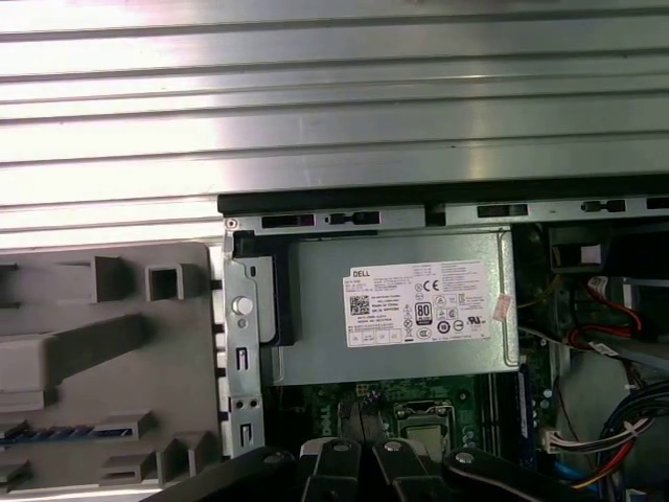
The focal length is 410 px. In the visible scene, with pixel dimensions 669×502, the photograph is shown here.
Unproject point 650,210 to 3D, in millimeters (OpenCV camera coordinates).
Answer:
(168, -24, 217)

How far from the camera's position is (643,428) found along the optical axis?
308mm

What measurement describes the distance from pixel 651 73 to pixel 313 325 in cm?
41.6

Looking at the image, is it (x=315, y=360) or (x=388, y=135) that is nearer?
(x=315, y=360)

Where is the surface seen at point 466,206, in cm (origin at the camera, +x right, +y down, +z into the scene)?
(6.9, -2.5, 21.4)

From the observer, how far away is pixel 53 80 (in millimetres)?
378

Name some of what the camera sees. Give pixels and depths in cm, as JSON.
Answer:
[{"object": "grey holder", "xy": [116, 387], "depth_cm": 36.5}]

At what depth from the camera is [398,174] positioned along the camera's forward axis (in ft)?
1.257

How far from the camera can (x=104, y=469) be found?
0.341 meters

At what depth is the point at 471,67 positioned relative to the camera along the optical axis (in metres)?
0.388

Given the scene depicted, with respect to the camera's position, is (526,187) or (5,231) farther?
(5,231)

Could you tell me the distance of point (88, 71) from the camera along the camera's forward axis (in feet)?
1.243

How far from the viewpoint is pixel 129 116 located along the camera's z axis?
37.9 centimetres

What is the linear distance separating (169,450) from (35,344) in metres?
0.160

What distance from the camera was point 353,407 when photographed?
0.358m

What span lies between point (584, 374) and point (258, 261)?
0.328 meters

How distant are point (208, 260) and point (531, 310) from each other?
29.6 cm
